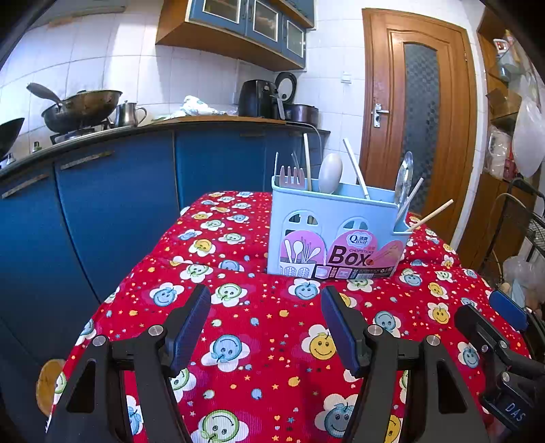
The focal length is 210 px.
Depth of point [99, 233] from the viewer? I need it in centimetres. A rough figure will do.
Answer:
45 cm
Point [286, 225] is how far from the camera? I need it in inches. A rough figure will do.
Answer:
9 in
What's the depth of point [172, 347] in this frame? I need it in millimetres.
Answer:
65 mm
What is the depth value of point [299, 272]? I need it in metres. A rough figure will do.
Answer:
0.25 m
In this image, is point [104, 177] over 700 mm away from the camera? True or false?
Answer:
false
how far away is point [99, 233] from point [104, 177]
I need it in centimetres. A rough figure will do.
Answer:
16 cm
